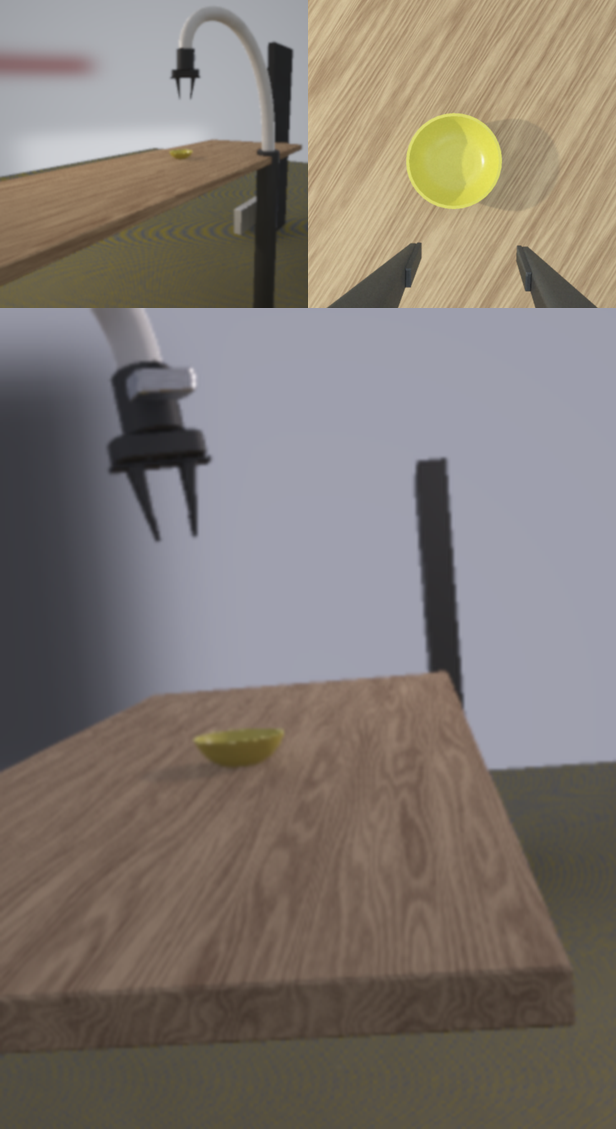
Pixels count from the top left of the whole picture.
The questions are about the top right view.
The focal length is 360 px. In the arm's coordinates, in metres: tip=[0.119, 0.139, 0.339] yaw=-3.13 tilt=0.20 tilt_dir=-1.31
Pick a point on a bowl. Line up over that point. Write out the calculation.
Bowl: at (454, 161)
Going straight down, the gripper lands at: (481, 211)
Error right in the image ≈ -0.032 m
Error up in the image ≈ 0.053 m
Image right, in the arm's axes = (cos(yaw), sin(yaw)) = (cos(-3.13), sin(-3.13)) = (-1.000, -0.012)
Image up, in the arm's axes = (-sin(yaw), cos(yaw)) = (0.012, -1.000)
Move = error right · image right + error up · image up = -0.032 · (-1.000, -0.012) + 0.053 · (0.012, -1.000) = (0.033, -0.053) m
New position = tip + move = (0.119, 0.139) + (0.033, -0.053) = (0.152, 0.086) m
Distance to move = √(0.033² + (-0.053)²) = 0.062 m
Already lined up (within 0.02 m)? 0.062 ≥ 0.02, so no
